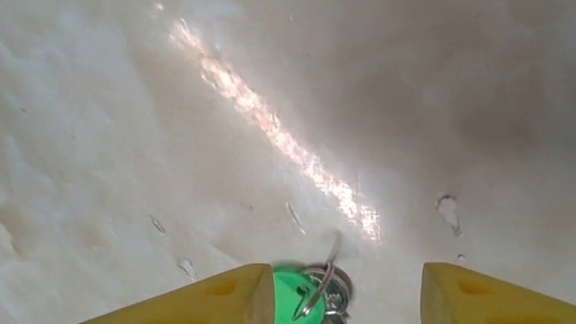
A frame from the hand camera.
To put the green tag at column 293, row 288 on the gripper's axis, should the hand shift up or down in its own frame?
Down.
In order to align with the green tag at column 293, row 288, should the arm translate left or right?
Left.
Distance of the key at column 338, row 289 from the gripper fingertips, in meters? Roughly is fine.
0.05 m.
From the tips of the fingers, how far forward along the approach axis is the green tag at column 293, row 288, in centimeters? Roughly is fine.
3 cm.
